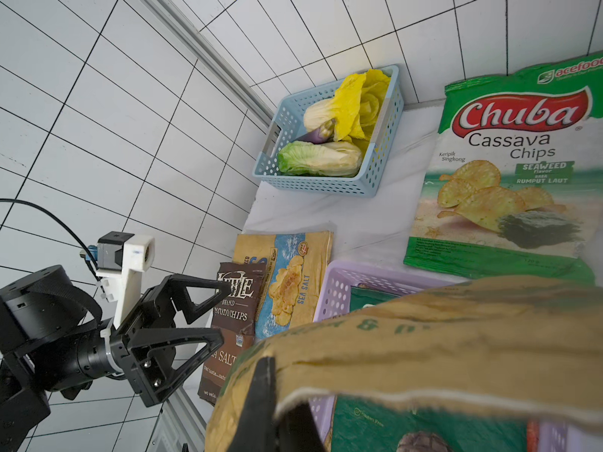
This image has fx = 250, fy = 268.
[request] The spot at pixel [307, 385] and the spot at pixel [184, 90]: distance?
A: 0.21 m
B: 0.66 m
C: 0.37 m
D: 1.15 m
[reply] B: 0.66 m
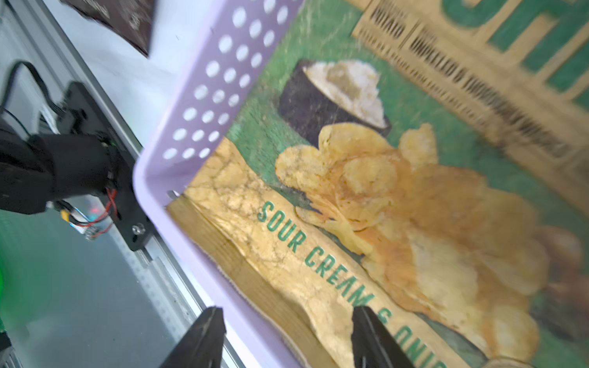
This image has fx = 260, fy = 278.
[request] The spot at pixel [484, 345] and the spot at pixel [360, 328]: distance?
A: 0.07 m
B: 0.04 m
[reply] A: 0.07 m
